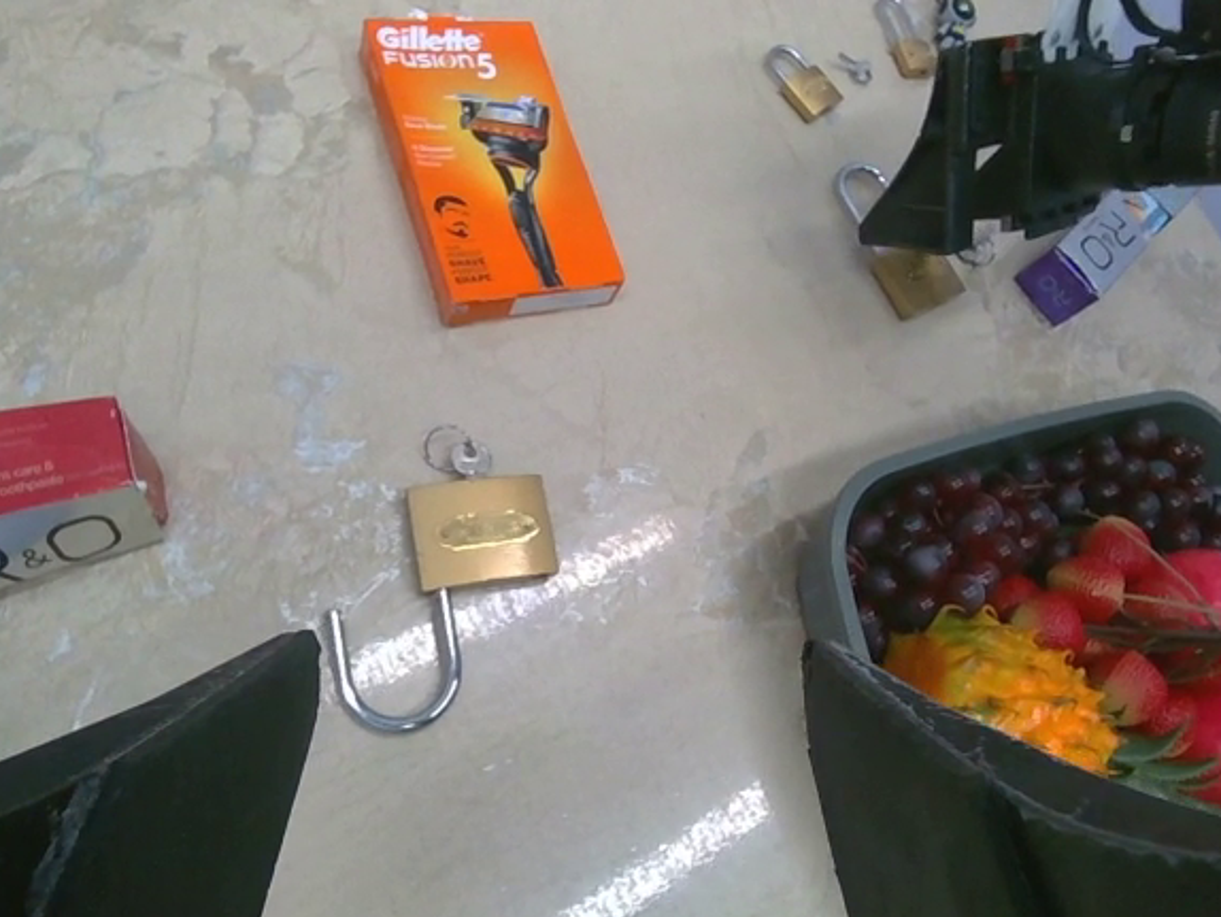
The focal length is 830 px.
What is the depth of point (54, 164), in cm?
38.9
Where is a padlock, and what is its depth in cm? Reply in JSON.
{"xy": [805, 84], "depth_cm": 57.0}
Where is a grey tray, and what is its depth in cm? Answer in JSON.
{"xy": [824, 575], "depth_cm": 40.4}
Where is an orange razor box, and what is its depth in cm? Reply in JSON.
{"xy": [500, 203], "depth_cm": 44.0}
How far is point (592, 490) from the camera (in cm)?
43.3
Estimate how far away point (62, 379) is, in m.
0.363
